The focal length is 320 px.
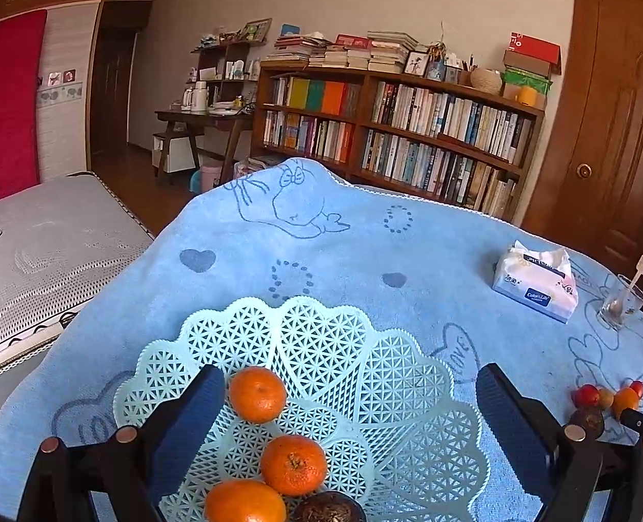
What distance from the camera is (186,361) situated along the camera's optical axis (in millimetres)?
194

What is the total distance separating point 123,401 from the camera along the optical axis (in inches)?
5.44

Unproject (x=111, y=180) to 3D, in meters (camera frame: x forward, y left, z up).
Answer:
(2.774, 2.277, 0.890)

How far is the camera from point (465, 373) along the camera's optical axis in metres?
0.262

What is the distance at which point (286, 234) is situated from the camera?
1.272ft

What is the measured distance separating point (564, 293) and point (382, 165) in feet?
4.235

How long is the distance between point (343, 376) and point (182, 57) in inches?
154.00

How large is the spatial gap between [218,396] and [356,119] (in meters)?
1.571

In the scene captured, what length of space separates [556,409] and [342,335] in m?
0.233

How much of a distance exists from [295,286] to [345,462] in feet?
0.619

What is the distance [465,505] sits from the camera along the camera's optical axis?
0.119m

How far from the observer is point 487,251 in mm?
467

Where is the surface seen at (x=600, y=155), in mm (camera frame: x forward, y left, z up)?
(923, -1208, 499)

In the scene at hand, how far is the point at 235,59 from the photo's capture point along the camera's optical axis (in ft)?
6.796

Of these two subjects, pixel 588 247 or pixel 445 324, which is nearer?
pixel 445 324

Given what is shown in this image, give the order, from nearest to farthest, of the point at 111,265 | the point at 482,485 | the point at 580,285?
the point at 482,485 → the point at 580,285 → the point at 111,265

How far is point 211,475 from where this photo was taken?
0.510ft

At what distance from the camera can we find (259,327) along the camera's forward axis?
0.764 ft

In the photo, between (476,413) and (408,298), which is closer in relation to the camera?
(476,413)

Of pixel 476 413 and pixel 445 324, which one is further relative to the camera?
pixel 445 324

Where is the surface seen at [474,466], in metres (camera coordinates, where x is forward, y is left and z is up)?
(0.139, -0.087, -0.120)

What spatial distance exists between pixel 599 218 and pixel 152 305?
1.602m

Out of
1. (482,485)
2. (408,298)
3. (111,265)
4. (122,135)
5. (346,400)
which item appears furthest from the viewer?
(122,135)
